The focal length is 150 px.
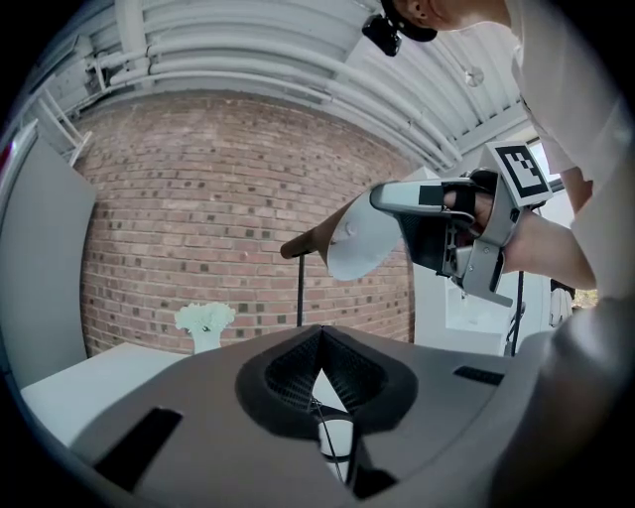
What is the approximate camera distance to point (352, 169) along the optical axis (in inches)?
41.20

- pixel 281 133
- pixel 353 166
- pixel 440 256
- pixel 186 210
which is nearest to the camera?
pixel 440 256

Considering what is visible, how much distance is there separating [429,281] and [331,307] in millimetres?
711

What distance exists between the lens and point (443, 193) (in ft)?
0.350

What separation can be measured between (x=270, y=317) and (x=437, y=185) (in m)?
0.744

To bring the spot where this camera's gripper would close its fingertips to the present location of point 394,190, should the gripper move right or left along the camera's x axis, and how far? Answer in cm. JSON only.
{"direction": "right", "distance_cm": 6.9}

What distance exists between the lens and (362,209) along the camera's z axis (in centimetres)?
18.5

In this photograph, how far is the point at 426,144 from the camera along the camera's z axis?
129.7cm

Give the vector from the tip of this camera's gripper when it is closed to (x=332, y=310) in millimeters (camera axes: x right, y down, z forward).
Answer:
(68, 265, 679)

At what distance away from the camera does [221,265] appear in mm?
614

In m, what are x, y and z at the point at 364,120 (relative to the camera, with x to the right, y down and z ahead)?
(0.456, -1.320, 1.179)

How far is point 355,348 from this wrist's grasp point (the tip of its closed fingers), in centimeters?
4.1

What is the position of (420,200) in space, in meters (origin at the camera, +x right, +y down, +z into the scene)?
(0.095, -0.048, 0.122)

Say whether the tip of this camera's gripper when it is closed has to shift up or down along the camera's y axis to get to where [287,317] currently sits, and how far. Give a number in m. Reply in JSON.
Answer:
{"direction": "down", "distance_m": 0.269}

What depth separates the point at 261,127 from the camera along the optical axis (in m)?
0.801

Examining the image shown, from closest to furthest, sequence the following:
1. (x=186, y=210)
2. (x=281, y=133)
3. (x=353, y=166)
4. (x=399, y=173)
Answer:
(x=186, y=210), (x=281, y=133), (x=353, y=166), (x=399, y=173)

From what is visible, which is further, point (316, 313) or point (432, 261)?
point (316, 313)

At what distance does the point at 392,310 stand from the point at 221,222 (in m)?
1.181

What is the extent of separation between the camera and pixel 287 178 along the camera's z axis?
81.6 cm

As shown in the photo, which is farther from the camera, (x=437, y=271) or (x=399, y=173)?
(x=399, y=173)

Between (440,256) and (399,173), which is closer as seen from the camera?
(440,256)

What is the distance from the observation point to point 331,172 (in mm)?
957

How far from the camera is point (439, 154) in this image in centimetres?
140.5

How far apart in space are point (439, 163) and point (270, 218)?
2386 mm

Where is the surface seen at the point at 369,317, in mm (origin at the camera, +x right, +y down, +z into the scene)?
(320, 417, 877)

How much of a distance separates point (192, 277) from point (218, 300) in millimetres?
158

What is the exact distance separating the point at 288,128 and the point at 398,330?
168.6cm
